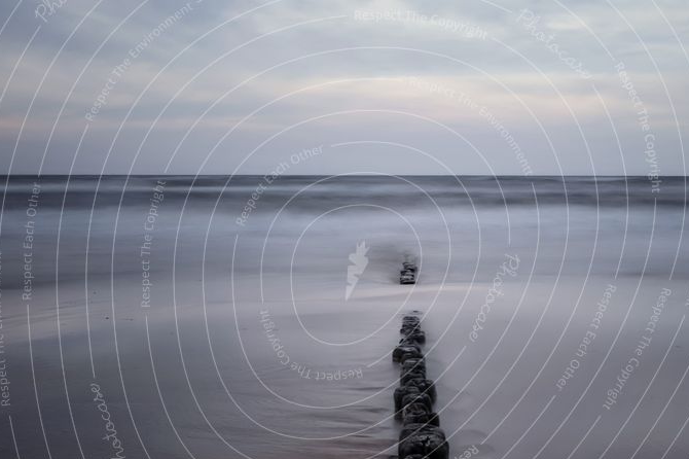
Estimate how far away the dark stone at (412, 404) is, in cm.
494.5
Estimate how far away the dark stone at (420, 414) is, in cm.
457.8
